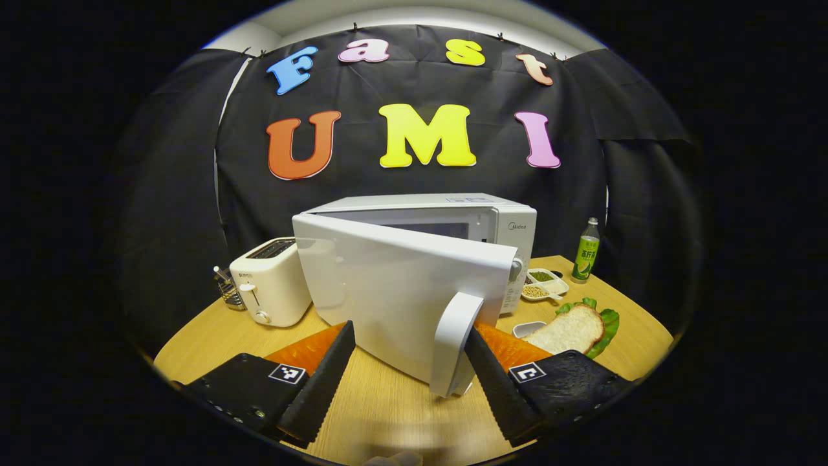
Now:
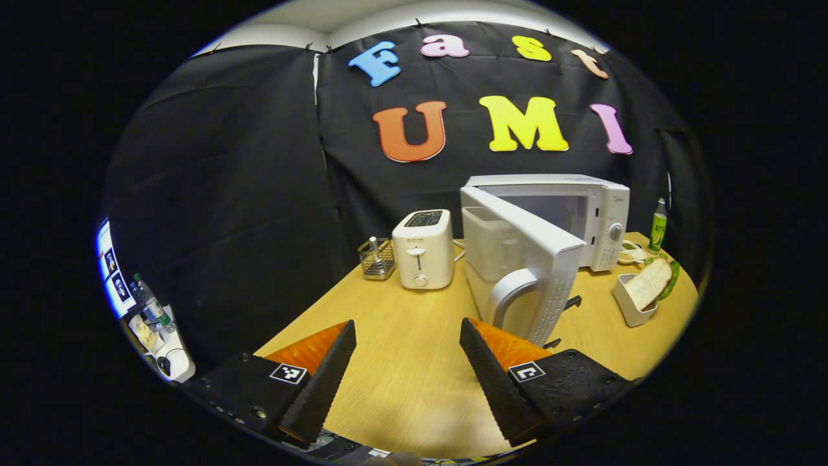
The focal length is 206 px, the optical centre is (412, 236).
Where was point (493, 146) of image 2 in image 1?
[383, 162]
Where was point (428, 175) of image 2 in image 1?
[312, 195]
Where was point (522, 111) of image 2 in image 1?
[427, 121]
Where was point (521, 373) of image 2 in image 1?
on the gripper
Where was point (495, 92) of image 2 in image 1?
[401, 100]
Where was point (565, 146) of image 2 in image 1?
[472, 161]
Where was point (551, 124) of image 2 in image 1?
[459, 135]
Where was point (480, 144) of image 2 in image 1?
[371, 159]
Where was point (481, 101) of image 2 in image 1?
[381, 110]
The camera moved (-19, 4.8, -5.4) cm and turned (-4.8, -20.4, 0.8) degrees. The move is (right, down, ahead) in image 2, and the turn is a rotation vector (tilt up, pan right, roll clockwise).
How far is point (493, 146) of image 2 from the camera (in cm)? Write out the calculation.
Same point in image 1: (383, 162)
Lens distortion: too large to triangulate
Depth ≈ 70.3 cm
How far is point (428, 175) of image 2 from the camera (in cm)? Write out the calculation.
Same point in image 1: (312, 195)
Lens distortion: too large to triangulate
Depth ≈ 79.1 cm
